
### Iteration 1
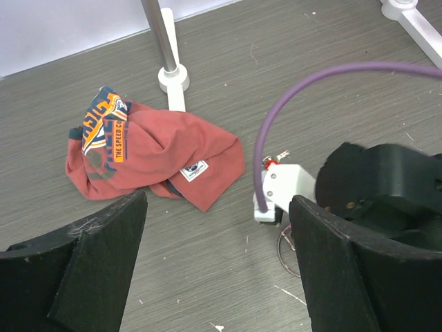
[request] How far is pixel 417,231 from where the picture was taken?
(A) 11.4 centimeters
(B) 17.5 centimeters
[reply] (B) 17.5 centimeters

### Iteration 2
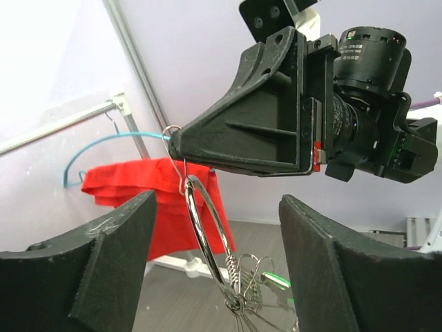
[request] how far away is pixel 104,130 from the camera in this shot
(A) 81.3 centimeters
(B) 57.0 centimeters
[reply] (A) 81.3 centimeters
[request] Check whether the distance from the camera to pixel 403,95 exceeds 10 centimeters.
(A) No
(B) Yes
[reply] (B) Yes
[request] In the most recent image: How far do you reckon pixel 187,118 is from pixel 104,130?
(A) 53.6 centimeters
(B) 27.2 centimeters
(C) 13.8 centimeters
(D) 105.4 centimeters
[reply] (B) 27.2 centimeters
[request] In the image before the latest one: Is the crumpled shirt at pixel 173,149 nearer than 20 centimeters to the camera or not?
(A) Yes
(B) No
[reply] (B) No
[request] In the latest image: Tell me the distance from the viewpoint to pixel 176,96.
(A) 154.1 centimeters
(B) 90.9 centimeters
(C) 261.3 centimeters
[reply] (B) 90.9 centimeters
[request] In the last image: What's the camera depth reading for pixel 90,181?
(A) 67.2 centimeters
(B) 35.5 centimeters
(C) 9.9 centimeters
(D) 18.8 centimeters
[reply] (A) 67.2 centimeters
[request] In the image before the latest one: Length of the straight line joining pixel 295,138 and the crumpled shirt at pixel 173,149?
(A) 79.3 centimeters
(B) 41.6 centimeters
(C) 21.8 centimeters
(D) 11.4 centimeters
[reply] (C) 21.8 centimeters
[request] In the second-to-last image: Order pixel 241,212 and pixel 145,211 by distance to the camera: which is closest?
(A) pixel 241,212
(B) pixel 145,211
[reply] (B) pixel 145,211
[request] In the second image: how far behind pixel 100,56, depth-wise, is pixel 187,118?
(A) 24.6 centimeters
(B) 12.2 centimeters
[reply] (B) 12.2 centimeters
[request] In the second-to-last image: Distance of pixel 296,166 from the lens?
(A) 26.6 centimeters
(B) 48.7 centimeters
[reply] (A) 26.6 centimeters
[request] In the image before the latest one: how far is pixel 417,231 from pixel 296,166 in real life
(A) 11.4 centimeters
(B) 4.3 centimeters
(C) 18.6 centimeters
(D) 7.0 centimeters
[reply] (A) 11.4 centimeters
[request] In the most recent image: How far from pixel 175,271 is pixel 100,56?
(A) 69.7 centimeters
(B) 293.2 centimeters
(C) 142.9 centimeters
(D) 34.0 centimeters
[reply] (A) 69.7 centimeters
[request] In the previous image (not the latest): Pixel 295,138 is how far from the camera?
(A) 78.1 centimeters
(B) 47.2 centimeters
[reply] (B) 47.2 centimeters
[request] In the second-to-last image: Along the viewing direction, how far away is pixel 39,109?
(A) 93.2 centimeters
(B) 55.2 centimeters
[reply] (B) 55.2 centimeters
